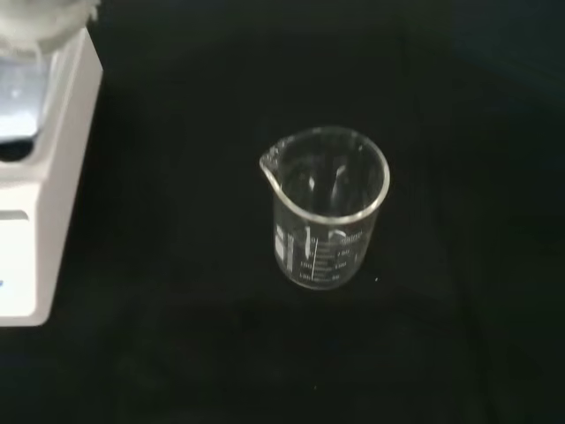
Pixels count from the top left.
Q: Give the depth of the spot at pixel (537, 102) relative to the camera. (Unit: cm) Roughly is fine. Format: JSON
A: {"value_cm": 46}
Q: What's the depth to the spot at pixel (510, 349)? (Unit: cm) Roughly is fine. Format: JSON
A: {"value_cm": 35}
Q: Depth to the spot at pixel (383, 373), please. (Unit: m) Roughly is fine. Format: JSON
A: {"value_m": 0.34}
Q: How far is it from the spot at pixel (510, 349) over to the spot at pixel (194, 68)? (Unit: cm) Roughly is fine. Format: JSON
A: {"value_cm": 34}
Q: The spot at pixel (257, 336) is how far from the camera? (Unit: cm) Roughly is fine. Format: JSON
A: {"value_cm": 35}
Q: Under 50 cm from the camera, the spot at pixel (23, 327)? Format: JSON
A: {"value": true}
